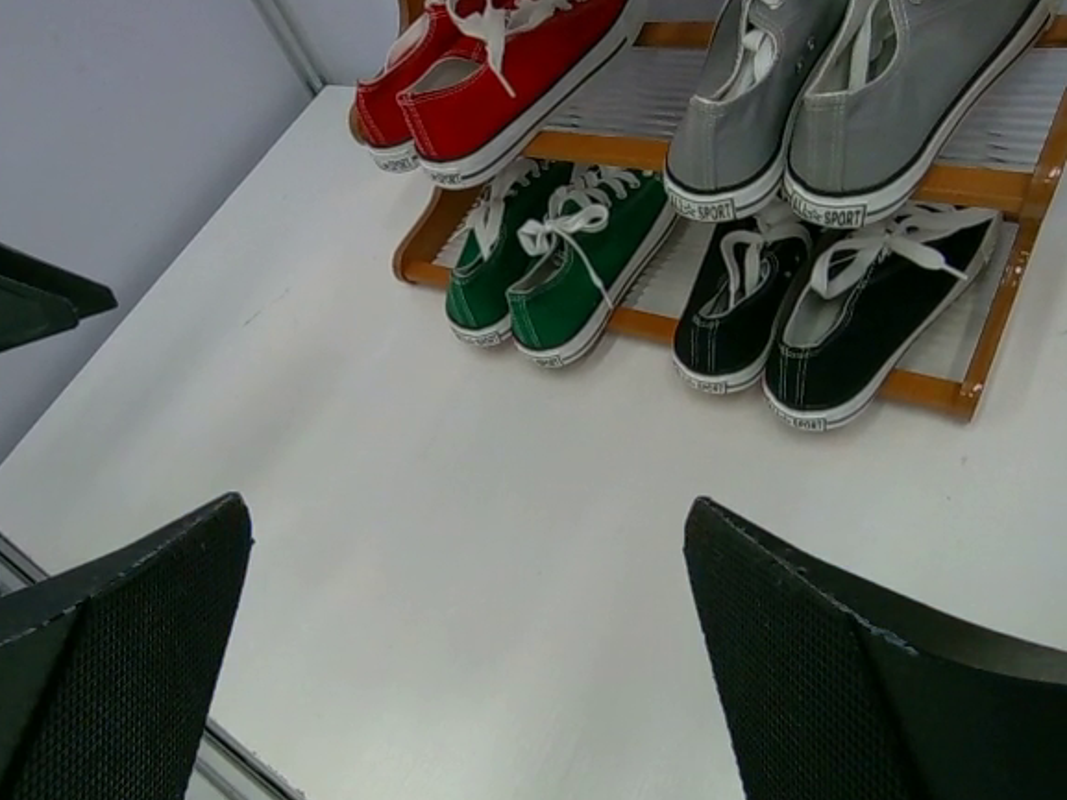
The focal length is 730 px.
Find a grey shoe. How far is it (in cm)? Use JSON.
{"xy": [925, 39], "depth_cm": 34.9}
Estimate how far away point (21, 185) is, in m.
0.779
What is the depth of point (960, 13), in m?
0.356
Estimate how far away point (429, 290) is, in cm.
70.5
